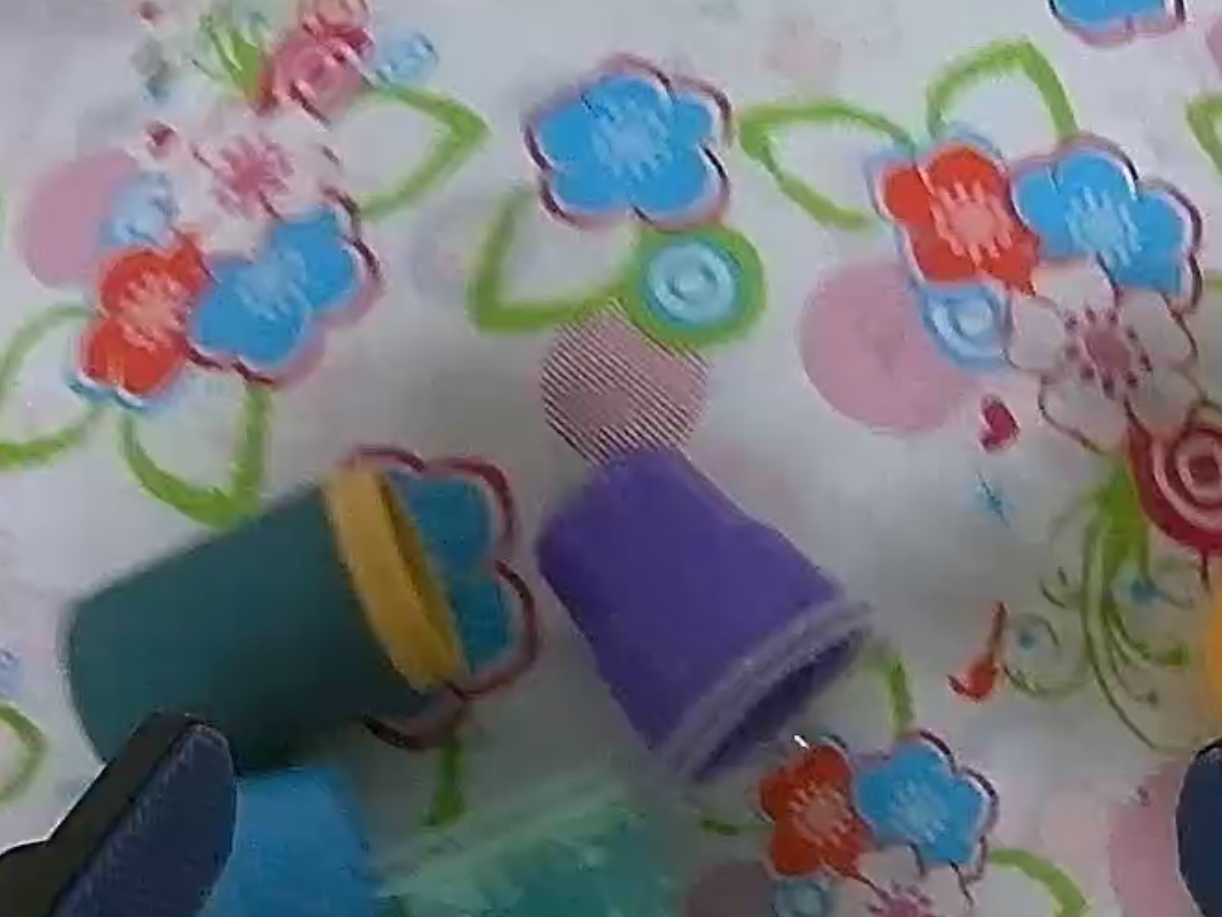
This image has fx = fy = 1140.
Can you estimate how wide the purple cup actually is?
5.9 cm
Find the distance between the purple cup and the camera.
27.3 cm
